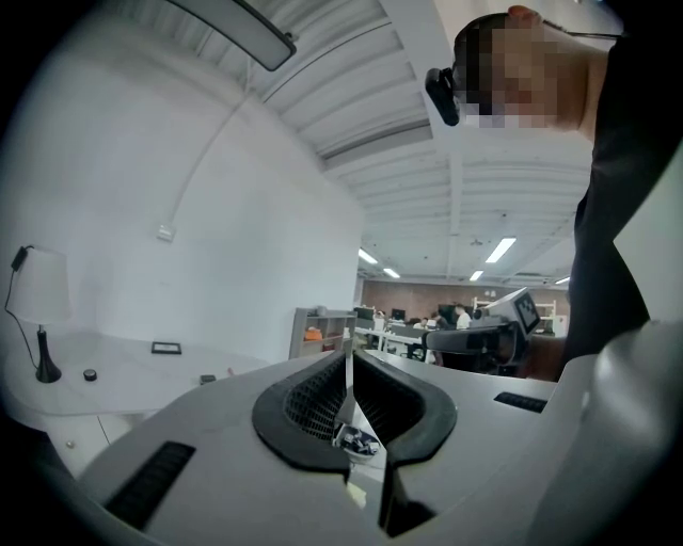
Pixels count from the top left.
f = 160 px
In this image, the depth of pixel (232, 256) is roughly 911 millimetres.
The camera sees pixel (271, 177) at a depth of 1115 millimetres.
The camera is separated from pixel (399, 131) by 1166 millimetres.
